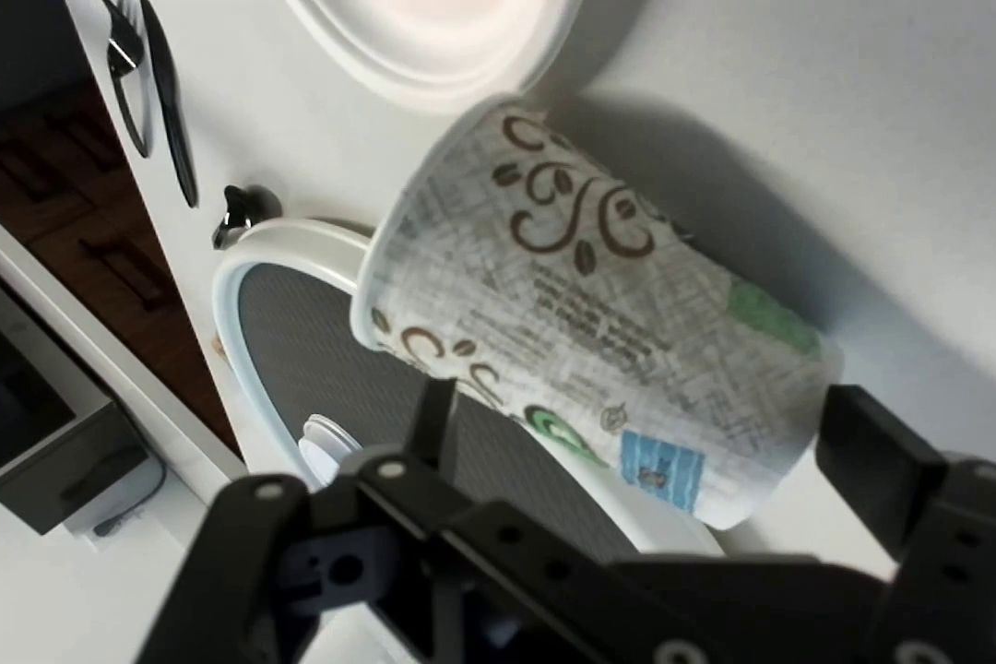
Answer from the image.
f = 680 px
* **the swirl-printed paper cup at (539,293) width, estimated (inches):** 2.5
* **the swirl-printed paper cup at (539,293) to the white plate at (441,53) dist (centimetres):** 10.9
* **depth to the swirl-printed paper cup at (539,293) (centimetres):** 15.8
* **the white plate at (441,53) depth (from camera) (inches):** 8.7
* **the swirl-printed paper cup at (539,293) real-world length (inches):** 4.3
